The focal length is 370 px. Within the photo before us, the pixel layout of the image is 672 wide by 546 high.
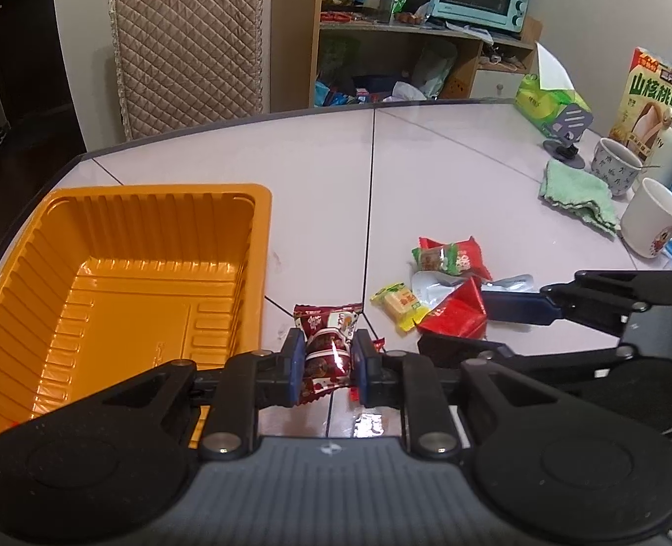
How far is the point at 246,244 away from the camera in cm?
27.6

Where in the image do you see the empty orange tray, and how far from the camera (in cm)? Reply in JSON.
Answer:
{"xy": [152, 202], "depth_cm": 27.3}

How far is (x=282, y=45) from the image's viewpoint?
1000 mm

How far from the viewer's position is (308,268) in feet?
1.06

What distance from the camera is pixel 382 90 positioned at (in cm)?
115.9

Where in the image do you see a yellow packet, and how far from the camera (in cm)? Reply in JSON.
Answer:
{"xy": [399, 305], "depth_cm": 29.2}

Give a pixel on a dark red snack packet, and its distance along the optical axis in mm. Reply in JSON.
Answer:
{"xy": [325, 352], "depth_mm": 145}

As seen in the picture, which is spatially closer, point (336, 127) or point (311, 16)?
point (336, 127)

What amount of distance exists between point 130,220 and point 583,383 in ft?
1.08

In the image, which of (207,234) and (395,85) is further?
(395,85)

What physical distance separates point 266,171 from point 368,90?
35.86 inches

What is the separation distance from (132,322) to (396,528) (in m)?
0.28

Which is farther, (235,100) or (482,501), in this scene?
(235,100)

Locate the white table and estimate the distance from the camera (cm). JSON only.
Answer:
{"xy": [439, 172], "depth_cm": 44.8}

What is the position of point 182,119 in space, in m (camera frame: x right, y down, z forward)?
(-0.458, -0.453, 0.962)

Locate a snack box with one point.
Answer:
(661,103)

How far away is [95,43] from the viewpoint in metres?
0.83

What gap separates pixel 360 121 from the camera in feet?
1.71

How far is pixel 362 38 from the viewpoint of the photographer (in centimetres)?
120.0

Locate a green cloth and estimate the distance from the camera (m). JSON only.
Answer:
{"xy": [579, 197], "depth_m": 0.411}

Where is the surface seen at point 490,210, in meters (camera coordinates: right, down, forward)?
(0.184, -0.073, 0.408)

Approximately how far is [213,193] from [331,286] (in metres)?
0.12

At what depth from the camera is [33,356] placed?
21.2 centimetres
